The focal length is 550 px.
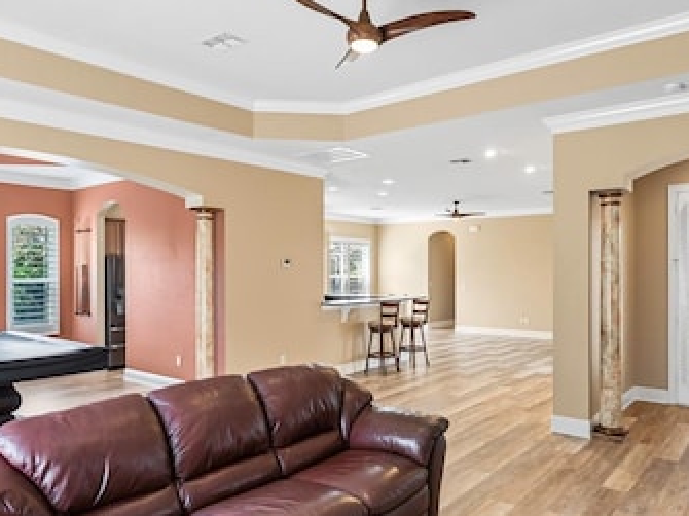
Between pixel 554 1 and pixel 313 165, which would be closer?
pixel 554 1

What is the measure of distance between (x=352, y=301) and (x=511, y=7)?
5155 mm

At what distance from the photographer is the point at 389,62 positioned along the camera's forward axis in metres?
4.54

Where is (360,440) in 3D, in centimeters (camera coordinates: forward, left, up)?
(314, -11, -105)

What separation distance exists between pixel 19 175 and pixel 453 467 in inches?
286

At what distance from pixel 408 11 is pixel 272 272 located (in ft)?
12.0

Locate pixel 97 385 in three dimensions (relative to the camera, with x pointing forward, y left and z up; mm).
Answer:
(7332, 3139, -1659)

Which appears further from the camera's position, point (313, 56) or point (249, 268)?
point (249, 268)

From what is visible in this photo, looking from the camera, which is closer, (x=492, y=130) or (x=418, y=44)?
(x=418, y=44)

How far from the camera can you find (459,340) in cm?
1123

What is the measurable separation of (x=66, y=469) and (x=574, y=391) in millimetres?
4101

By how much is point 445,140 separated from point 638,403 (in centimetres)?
354

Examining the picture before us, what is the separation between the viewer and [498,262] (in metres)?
12.2

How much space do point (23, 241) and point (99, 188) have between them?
4.44ft

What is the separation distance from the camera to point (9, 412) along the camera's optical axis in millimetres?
5073

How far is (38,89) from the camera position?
4.34m

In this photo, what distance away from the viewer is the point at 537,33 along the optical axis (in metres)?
3.95

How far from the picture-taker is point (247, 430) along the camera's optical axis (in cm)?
284

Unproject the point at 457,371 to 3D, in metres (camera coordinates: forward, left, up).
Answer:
(7.91, -1.67, -1.66)

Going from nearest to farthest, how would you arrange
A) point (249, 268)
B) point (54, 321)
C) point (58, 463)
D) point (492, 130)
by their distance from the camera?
point (58, 463) < point (492, 130) < point (249, 268) < point (54, 321)

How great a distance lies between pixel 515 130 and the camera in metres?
5.26

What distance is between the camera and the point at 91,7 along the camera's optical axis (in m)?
3.81

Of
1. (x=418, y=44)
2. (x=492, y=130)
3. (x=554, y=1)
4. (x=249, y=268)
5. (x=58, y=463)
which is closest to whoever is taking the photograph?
(x=58, y=463)
